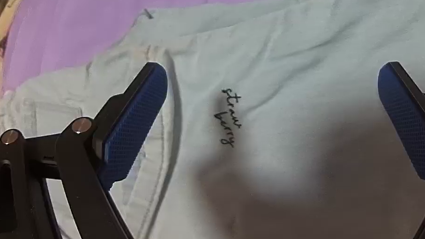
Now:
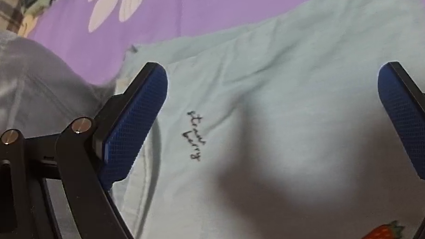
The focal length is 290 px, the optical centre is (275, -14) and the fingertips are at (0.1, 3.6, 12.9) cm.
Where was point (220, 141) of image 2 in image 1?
[259, 125]
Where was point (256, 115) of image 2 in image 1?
[305, 96]
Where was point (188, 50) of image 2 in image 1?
[219, 21]
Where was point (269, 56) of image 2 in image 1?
[329, 31]
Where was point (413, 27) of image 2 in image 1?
out of view
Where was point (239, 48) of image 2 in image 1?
[291, 20]
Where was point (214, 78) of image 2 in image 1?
[258, 51]
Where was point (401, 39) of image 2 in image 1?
out of view
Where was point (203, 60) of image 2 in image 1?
[241, 32]
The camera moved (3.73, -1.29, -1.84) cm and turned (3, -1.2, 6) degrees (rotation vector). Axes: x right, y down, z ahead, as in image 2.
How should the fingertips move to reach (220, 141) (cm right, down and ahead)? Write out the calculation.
Match in image 1: (259, 125)
Lens distortion: too large to triangulate
Estimated depth ≈ 16.1 cm
Right of the camera ≈ -3.4 cm
Down from the camera ≈ 9.7 cm
From the fingertips = (right, down, depth) − fingertips = (-3.4, 9.7, 16.1) − (0.1, 3.6, 12.9) = (-3.5, 6.1, 3.2) cm
Is that point where the fingertips would close? no
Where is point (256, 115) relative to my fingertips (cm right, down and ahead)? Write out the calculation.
Match in image 1: (305, 96)
Lens distortion: large, but it mostly cancels out here
With the camera's turn undone = (305, 96) rotated by (-3, 1.2, -6) degrees = (324, 110)
Disparity in x = 324 − 256 = 68 px
Pixels from centre = 324 − 275 = 49 px
Depth = (focal length × move right − pixels from centre × move ahead) / disparity = (290 × 3.73 − 49 × (-1.84)) / 68 = (1081.7 − (-90.16)) / 68 = 1171.86 / 68 = 17.2 cm
Right of the camera ≈ -1.3 cm
Down from the camera ≈ 8.2 cm
From the fingertips = (right, down, depth) − fingertips = (-1.3, 8.2, 17.2) − (0.1, 3.6, 12.9) = (-1.4, 4.6, 4.3) cm
Is that point where the fingertips would close? no
